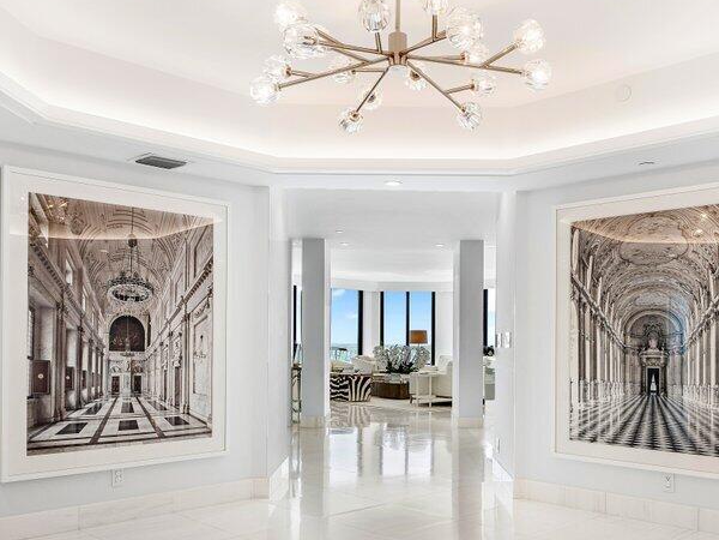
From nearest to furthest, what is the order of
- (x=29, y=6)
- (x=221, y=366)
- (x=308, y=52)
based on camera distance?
(x=308, y=52)
(x=29, y=6)
(x=221, y=366)

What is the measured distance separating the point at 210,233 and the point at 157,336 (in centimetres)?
88

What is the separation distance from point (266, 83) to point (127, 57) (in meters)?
1.70

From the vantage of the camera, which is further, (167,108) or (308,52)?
(167,108)

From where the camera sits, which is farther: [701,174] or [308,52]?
[701,174]

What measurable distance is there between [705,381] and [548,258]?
150 centimetres

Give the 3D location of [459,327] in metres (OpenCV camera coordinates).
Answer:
(1.46, 0.85, 10.40)

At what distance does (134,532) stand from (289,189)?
9.47 feet

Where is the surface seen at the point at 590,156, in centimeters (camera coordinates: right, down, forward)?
(154, -74, 485)

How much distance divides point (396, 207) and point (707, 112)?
368 centimetres

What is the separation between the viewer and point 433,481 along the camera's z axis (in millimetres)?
6499

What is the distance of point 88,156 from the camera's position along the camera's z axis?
5.02 m

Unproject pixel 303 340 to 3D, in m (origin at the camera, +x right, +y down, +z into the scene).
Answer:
(-0.80, 1.06, 10.62)

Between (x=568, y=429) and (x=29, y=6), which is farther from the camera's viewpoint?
(x=568, y=429)

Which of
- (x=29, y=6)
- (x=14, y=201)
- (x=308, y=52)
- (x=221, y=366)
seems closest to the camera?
(x=308, y=52)

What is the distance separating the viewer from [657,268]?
5057 mm

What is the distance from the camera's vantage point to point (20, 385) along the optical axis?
467cm

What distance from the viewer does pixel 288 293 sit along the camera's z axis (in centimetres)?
811

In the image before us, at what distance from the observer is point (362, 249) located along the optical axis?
11.6m

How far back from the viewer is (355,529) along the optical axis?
482 centimetres

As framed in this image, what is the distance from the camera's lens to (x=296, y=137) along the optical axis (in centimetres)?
545

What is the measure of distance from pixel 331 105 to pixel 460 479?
11.6 ft

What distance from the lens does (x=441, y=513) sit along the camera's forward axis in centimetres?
531
